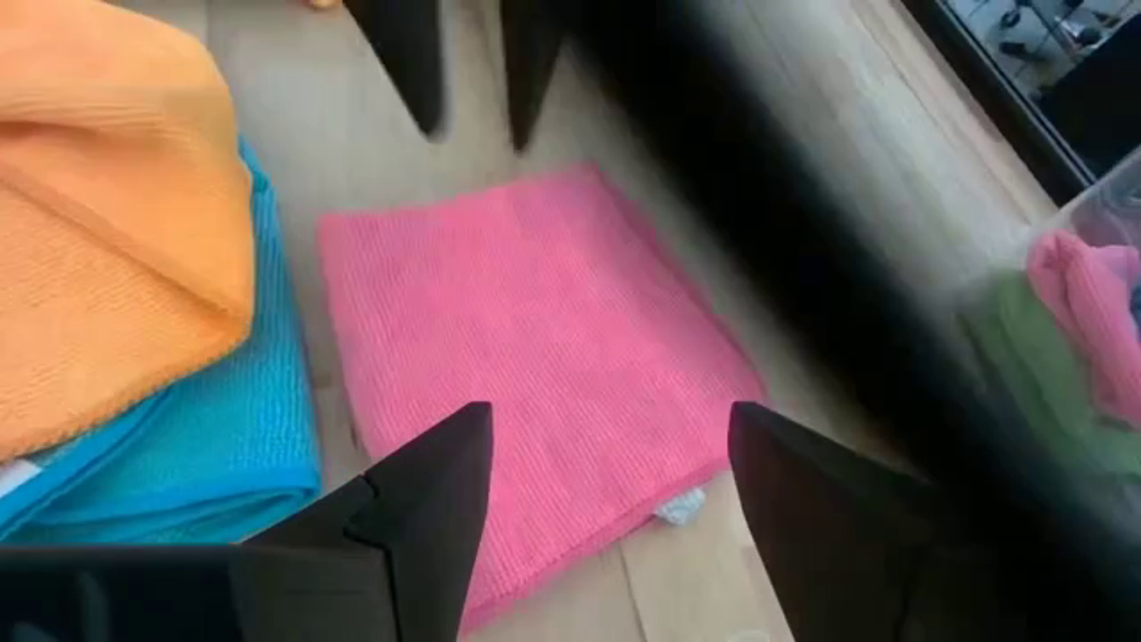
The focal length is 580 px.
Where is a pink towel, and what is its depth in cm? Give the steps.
Pixel: (517, 357)
Endpoints: (447, 200), (625, 532)
Apparent span = √((625 − 447)² + (532 − 200)²) = 377 px
Physical span ≈ 16.0 cm
Distance from the camera = focal length × physical span / apparent span = 580 × 16.0 / 377 = 24.6 cm
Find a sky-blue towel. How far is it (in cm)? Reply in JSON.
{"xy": [179, 444], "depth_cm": 17.1}
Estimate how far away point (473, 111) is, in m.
0.294
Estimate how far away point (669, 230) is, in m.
0.292
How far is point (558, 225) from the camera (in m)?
0.273
